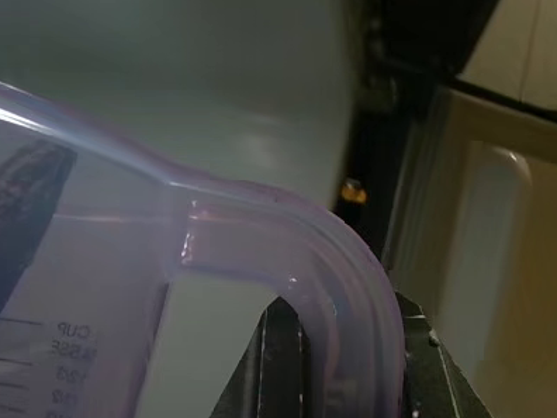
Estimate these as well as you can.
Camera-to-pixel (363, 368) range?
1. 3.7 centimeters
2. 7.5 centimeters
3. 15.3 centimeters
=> 2
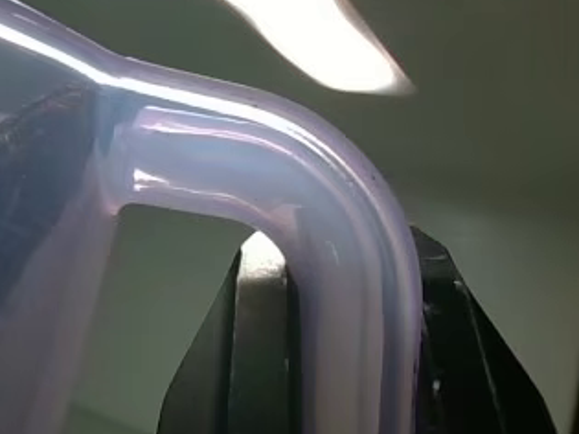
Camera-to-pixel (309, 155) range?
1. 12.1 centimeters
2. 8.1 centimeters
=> 2
